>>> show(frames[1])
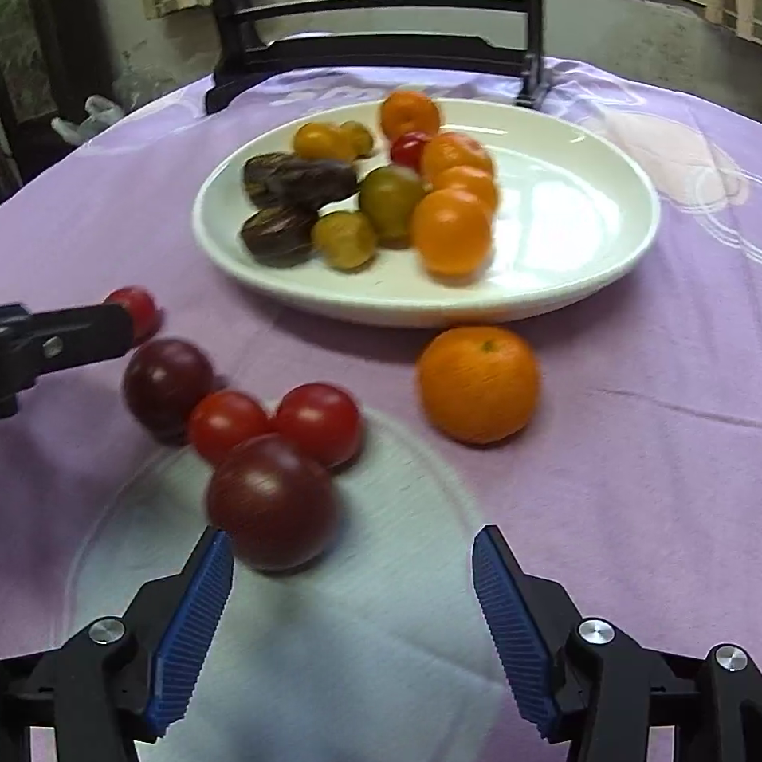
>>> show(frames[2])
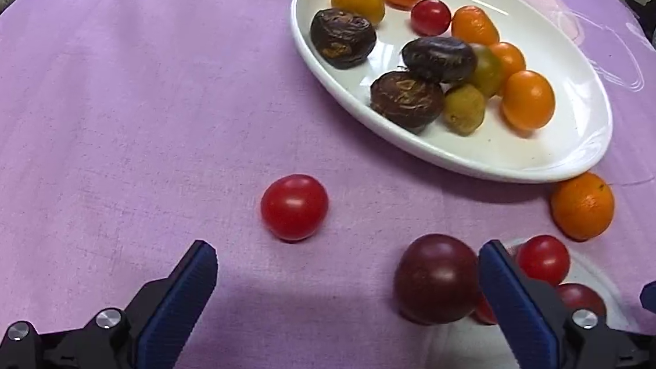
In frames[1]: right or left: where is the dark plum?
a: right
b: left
b
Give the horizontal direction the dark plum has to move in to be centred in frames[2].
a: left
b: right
a
